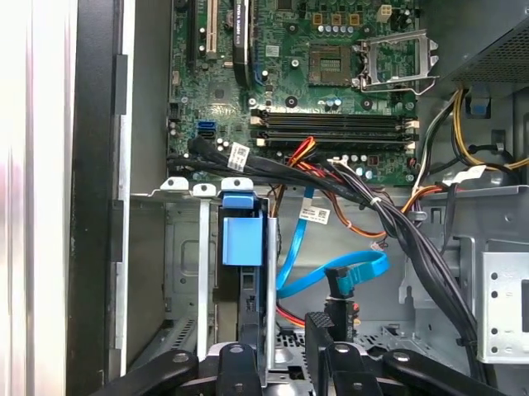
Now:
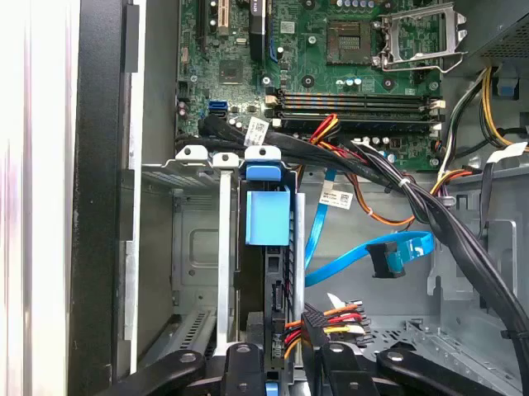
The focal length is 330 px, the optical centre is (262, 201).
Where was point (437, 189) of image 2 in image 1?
[411, 204]
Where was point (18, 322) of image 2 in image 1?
[21, 326]
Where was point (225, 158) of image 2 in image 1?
[204, 188]
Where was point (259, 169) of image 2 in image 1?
[234, 199]
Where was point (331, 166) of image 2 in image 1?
[308, 185]
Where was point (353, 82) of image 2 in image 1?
[333, 102]
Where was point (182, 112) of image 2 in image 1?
[173, 132]
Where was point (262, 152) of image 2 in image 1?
[236, 183]
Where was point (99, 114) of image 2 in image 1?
[92, 153]
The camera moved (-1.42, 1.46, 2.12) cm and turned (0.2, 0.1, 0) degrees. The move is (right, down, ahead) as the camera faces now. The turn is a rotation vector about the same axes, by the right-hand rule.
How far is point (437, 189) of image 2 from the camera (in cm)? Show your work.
Match in image 1: (411, 204)
Lens distortion: small
With the camera's turn undone = (411, 204) rotated by (-0.2, -0.1, 0) degrees = (410, 205)
Shift in x = 410 - 437 = -27 px
Pixels from centre = 410 - 262 = 148 px
Depth = (focal length · move right - pixels from centre · move ahead) / shift = (330 · (-1.42) - 148 · 2.12) / (-27) = (-468.6 - 313.76) / (-27) = -782.36 / (-27) = 29.0 cm
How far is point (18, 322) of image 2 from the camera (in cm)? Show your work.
Match in image 1: (21, 326)
Lens distortion: small
With the camera's turn undone = (21, 326) rotated by (-0.2, -0.1, 0) degrees = (20, 327)
Shift in y = 327 - 322 = 5 px, too small to triangulate
Depth by eye ≈ 31.3 cm
